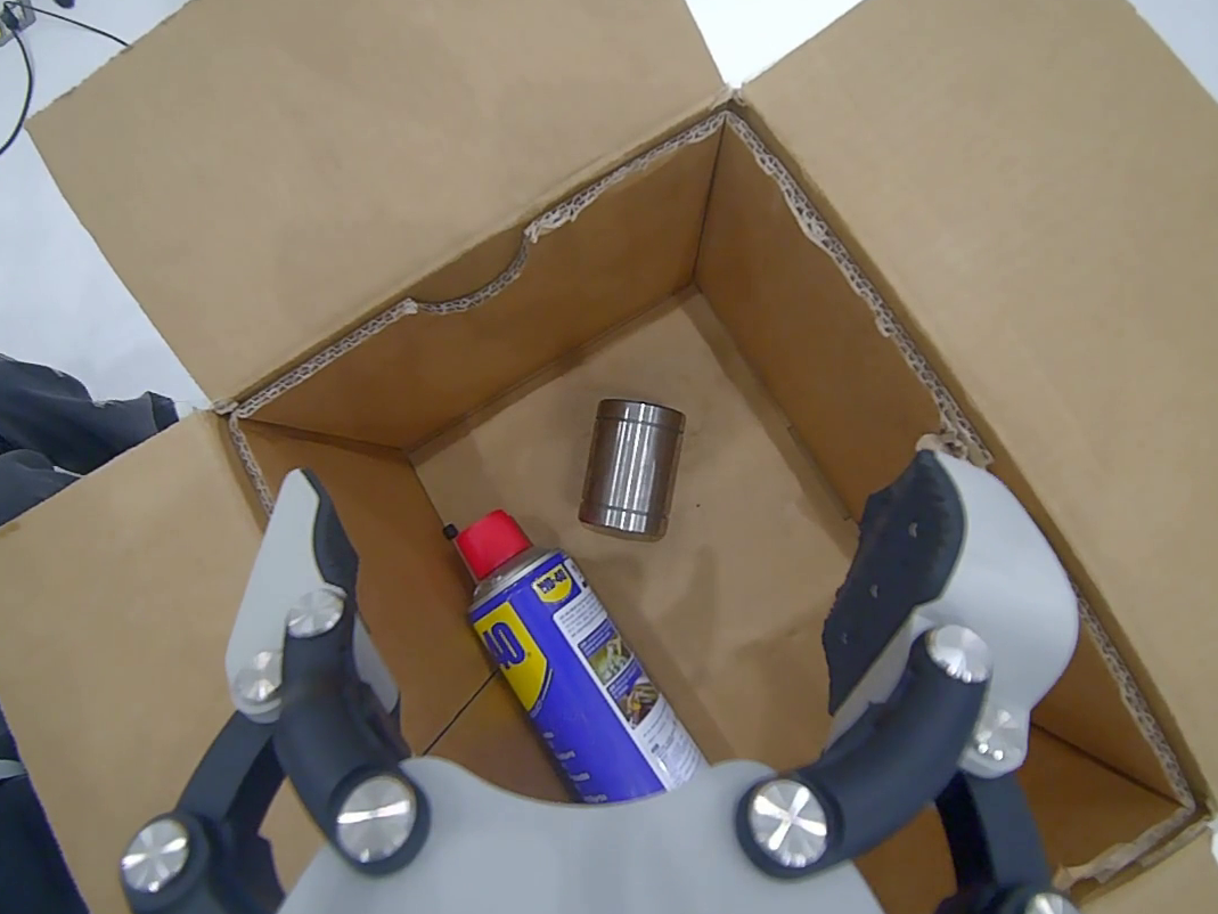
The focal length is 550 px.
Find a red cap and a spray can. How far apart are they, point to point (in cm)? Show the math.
Red cap: at (491, 539), depth ≈ 29.7 cm
Spray can: at (603, 718), depth ≈ 26.6 cm
Gap across the image ≈ 10.3 cm
Depth gap = 29.7 − 26.6 = 3.1 cm
Straight-line distance = √(gap across the image² + depth gap²) = √(10.3² + 3.1²) = 10.8 cm
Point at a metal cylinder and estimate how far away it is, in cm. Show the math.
Location: (638, 439)
Opposite edges: (620, 533), (644, 401)
Size in the image = √((644 − 620)² + (533 − 401)²) = 134 px
Actual size ≈ 7.0 cm
Distance from the camera = focal length × actual size ÷ size in the image = 550 × 7.0 ÷ 134 = 28.7 cm
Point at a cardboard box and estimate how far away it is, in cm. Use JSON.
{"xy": [440, 179], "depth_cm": 19.9}
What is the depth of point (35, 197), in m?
1.119
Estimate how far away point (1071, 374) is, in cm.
16.8
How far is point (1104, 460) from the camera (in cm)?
16.6
